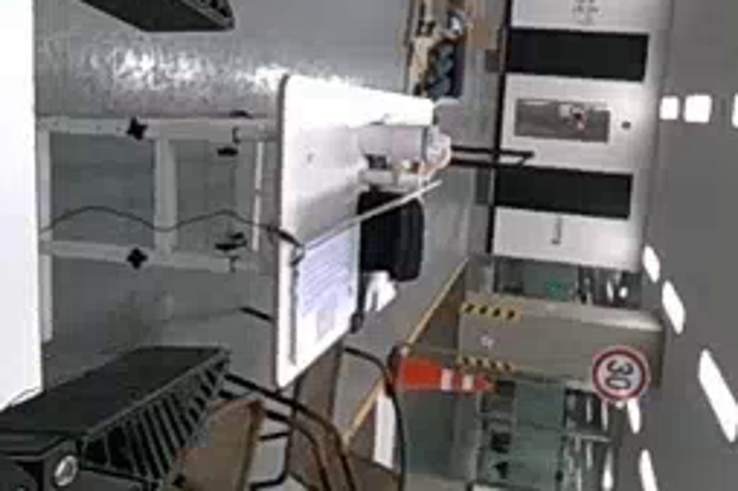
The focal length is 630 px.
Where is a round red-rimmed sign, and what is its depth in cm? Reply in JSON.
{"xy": [623, 367], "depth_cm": 509.7}
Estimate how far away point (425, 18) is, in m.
4.79
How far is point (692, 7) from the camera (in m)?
7.66
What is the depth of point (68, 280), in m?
1.62
